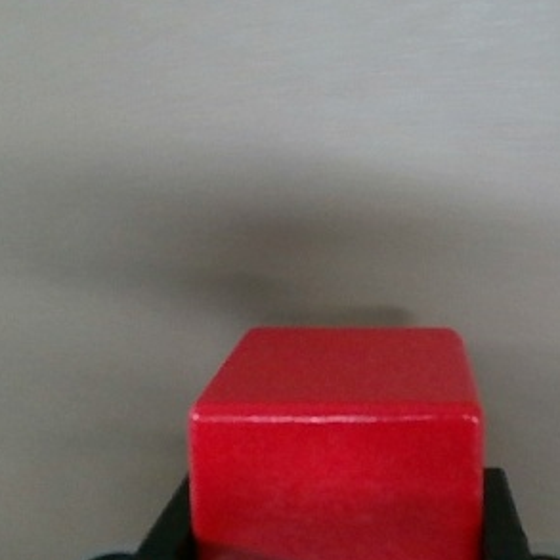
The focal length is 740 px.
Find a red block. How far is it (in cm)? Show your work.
Position in the image: (337, 438)
Edge pixels: (192, 498), (480, 498)
Span in the image = 480 − 192 = 288 px
Real span ≈ 4.8 cm
Distance = focal length × real span ÷ span in the image = 740 × 4.8 ÷ 288 = 12.3 cm
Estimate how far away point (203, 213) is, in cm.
20.2
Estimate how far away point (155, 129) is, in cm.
19.9
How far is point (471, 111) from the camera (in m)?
0.201
